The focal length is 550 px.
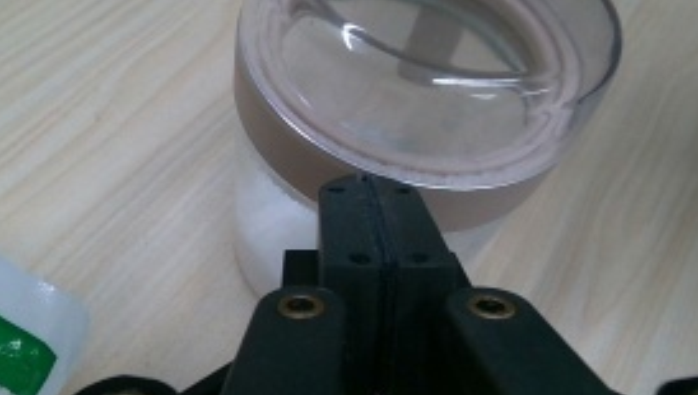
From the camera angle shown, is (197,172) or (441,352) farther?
(197,172)

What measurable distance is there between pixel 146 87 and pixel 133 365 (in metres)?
0.115

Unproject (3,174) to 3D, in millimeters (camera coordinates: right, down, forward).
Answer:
(-124, -8, 193)

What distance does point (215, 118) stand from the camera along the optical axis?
0.223 metres

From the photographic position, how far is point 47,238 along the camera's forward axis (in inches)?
7.21

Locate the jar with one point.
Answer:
(424, 80)

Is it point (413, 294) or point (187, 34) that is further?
point (187, 34)

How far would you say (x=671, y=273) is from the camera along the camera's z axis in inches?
8.82

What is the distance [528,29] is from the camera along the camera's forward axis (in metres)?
0.140

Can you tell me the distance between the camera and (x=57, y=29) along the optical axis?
234 millimetres

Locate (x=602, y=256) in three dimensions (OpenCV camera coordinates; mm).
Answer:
(100, 23, 222)

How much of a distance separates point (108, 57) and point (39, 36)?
1.21 inches

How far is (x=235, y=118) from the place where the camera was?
0.225 m

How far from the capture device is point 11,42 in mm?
225

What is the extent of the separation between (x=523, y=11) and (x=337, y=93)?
0.062 meters

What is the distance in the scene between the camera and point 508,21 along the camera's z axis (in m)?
0.142

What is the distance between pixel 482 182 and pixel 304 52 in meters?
0.045

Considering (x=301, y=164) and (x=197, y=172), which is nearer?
(x=301, y=164)
